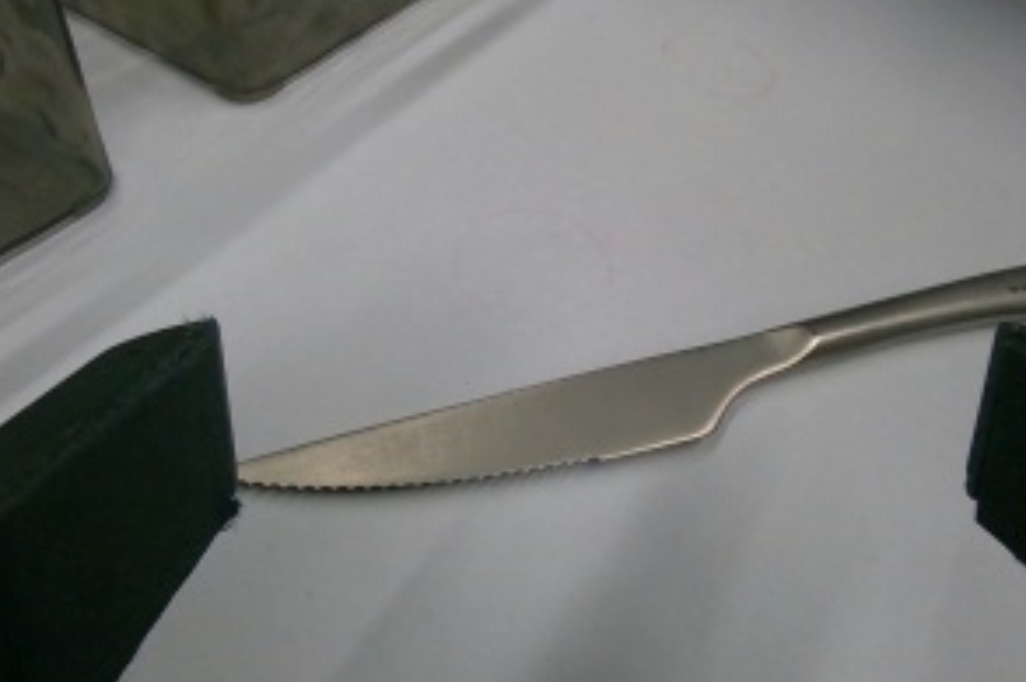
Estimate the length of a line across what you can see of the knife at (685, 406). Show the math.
True size ≈ 2.1 cm
Endpoints: (673, 355), (694, 440)
Size in pixels = √((694 - 673)² + (440 - 355)²) = 88 px
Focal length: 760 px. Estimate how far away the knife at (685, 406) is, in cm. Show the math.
Depth = focal length × true size / size in pixels = 760 × 2.1 / 88 = 18.1 cm
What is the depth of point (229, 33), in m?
0.195
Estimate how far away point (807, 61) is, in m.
0.275
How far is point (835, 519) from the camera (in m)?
0.159
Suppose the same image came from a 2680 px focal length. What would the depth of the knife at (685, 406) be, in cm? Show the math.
Depth = focal length × true size / size in pixels = 2680 × 2.1 / 88 = 64.0 cm
